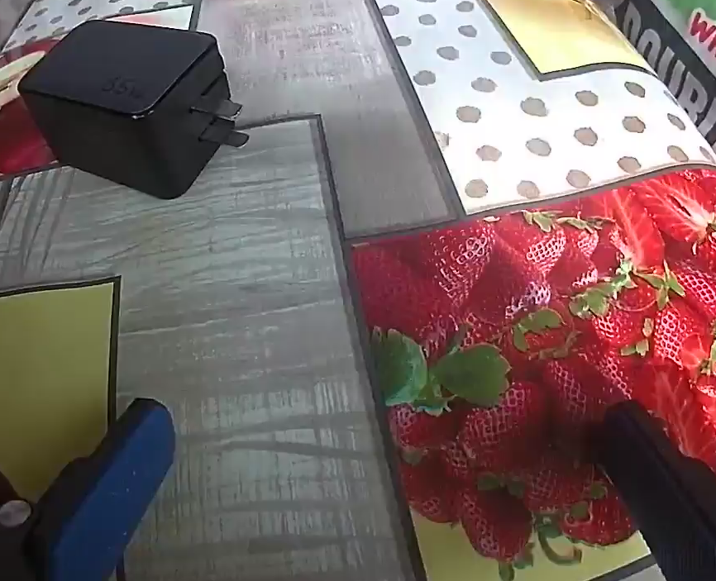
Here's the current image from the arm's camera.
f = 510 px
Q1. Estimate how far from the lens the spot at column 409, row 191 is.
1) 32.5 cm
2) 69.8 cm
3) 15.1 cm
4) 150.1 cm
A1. 3

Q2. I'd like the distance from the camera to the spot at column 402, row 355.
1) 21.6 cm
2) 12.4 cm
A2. 2

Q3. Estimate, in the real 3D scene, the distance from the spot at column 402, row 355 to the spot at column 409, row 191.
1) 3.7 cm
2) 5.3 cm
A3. 2

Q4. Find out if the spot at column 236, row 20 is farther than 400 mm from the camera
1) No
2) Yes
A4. 1

